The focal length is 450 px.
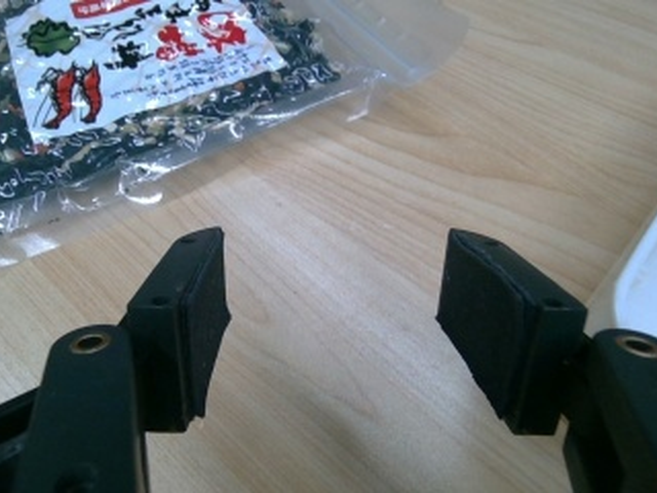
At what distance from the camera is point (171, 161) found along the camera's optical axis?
0.614 feet

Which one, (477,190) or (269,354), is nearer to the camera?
(269,354)

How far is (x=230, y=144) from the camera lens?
19.8cm

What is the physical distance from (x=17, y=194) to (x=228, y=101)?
9.5 centimetres

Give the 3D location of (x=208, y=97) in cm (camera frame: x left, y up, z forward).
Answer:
(5.4, 6.7, 19.7)

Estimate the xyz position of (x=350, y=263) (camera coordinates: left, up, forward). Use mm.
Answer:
(-8, -7, 177)

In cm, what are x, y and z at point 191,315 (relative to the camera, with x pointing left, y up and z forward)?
(2.3, -1.1, 7.3)

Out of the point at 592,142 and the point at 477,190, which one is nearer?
the point at 477,190

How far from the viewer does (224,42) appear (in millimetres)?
218

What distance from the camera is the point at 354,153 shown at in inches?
8.20

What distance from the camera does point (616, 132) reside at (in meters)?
0.23

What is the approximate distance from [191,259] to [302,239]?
0.321 ft

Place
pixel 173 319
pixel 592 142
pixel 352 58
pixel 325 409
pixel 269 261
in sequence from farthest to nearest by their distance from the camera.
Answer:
pixel 352 58
pixel 592 142
pixel 269 261
pixel 325 409
pixel 173 319

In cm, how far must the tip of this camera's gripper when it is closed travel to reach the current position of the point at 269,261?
6.6

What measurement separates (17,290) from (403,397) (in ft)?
0.48

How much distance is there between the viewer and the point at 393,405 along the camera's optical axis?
0.493 ft

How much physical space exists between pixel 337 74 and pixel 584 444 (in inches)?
7.65

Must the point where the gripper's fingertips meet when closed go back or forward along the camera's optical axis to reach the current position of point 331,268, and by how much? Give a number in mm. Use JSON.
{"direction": "forward", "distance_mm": 63}

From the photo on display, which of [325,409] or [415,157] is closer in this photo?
[325,409]

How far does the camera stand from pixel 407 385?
15.4 cm

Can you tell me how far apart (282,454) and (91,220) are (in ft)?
0.39

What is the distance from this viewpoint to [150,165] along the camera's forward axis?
18.4 cm

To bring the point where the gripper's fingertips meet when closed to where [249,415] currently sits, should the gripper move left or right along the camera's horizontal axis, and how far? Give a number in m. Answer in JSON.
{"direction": "left", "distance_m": 0.026}

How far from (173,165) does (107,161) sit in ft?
0.09

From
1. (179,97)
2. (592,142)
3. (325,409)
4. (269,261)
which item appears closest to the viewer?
(325,409)

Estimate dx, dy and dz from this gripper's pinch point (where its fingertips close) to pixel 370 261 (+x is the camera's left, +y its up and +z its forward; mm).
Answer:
(-16, 0, 66)

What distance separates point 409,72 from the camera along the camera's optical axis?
0.796 feet
